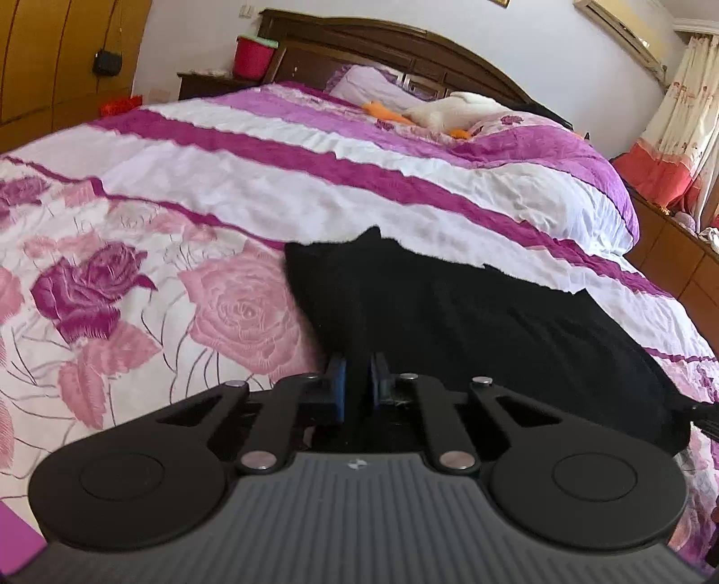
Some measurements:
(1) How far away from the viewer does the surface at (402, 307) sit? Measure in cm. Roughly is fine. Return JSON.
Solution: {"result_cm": 23}
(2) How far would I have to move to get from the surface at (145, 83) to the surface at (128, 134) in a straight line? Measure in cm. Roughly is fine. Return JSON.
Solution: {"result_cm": 206}
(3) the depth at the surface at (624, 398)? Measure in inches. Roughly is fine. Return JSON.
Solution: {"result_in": 8}
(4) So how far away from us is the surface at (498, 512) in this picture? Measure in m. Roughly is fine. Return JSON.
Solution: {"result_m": 0.04}
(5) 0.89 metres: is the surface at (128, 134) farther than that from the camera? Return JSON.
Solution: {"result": false}
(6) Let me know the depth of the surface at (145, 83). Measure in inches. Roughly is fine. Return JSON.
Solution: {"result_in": 68}
